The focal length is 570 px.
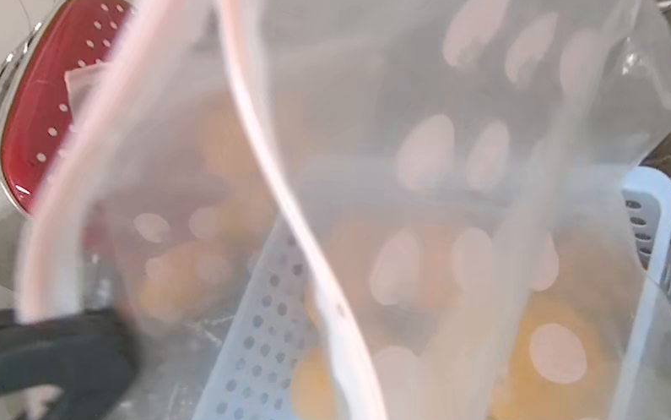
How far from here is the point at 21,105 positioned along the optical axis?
0.483 m

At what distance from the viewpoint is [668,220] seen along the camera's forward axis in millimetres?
241

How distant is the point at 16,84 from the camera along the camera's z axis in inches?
19.67

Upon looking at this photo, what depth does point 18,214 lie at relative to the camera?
1.542ft

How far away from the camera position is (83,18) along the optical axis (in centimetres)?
54.8

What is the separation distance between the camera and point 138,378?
12.4cm

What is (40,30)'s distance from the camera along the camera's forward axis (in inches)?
21.12
